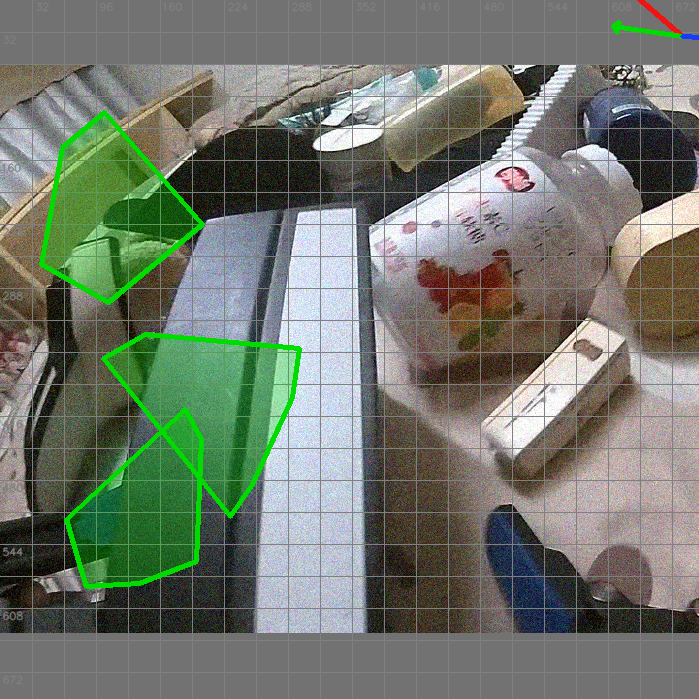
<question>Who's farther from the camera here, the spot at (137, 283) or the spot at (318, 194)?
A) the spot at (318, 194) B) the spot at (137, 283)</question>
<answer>B) the spot at (137, 283)</answer>
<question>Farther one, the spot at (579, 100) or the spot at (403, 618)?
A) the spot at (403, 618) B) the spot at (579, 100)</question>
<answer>B) the spot at (579, 100)</answer>
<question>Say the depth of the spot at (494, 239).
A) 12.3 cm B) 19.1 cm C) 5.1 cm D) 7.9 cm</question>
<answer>A) 12.3 cm</answer>
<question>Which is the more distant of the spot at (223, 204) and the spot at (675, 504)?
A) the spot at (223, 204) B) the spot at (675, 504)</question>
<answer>A) the spot at (223, 204)</answer>
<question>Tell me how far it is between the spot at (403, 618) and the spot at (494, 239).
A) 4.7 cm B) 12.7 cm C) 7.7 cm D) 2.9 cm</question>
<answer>B) 12.7 cm</answer>
